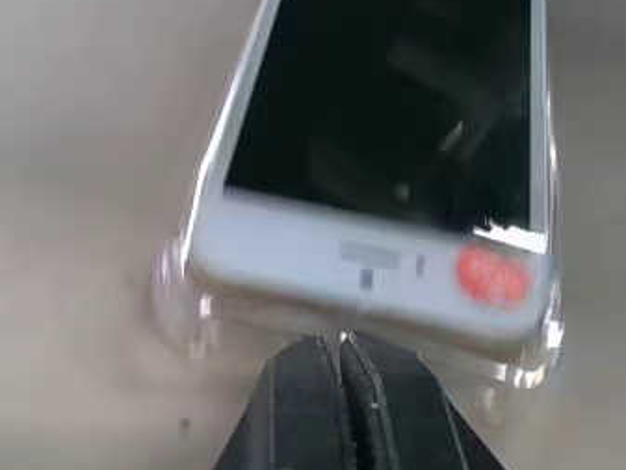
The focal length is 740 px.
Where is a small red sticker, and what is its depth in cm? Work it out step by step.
Pixel: (491, 275)
Edges: (456, 265), (527, 293)
Size in the image = sqrt((527 - 456)^2 + (293 - 265)^2) = 76 px
True size: about 1.1 cm
Distance = focal length * true size / size in the image = 740 * 1.1 / 76 = 10.7 cm
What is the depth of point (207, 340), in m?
0.106
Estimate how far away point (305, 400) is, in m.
0.081
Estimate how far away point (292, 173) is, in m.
0.115
